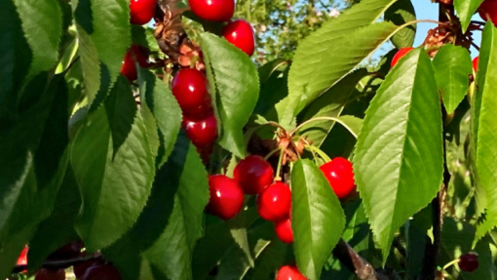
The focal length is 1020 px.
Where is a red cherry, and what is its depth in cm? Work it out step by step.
Position in the image: (191, 93)
Edges: (184, 69), (200, 118)
Span in the image = √((200 - 184)² + (118 - 69)²) = 52 px
Real span ≈ 2.3 cm
Distance = focal length × real span / span in the image = 1020 × 2.3 / 52 = 45.1 cm
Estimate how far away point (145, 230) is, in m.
0.44
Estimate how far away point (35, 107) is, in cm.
43.8
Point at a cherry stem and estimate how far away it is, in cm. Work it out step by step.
Position in the image: (324, 119)
Edges: (292, 130), (356, 134)
Span in the image = √((356 - 292)² + (134 - 130)²) = 64 px
Real span ≈ 3.5 cm
Distance = focal length × real span / span in the image = 1020 × 3.5 / 64 = 55.8 cm
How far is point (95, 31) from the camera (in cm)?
38.4
